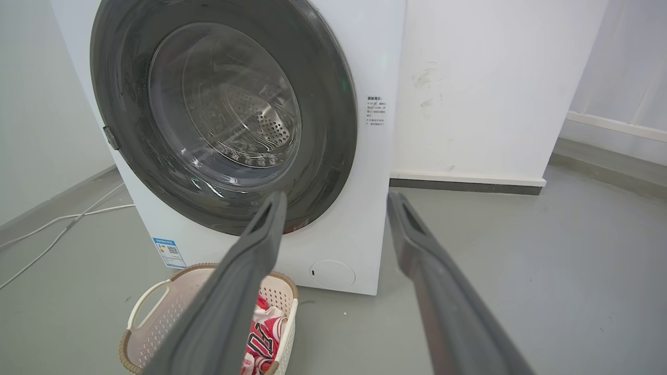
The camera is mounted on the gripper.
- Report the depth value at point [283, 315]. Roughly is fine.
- 0.60 meters.
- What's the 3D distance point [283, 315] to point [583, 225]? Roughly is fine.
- 1.07 meters.
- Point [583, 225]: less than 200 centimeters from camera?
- Yes.
